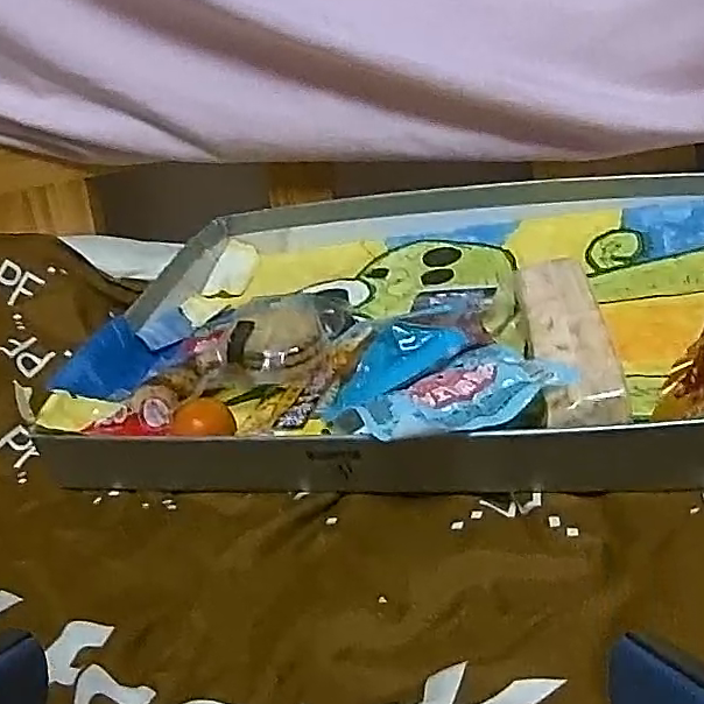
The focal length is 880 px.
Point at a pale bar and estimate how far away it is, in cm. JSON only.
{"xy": [570, 335], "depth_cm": 37.1}
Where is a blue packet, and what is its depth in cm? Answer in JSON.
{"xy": [435, 388], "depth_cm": 34.8}
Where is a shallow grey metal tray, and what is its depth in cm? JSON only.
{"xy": [413, 462], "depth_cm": 34.9}
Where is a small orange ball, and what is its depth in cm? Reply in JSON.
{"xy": [201, 420], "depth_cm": 39.5}
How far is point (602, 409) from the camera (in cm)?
33.2
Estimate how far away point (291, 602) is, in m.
0.32
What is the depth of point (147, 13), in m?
0.54
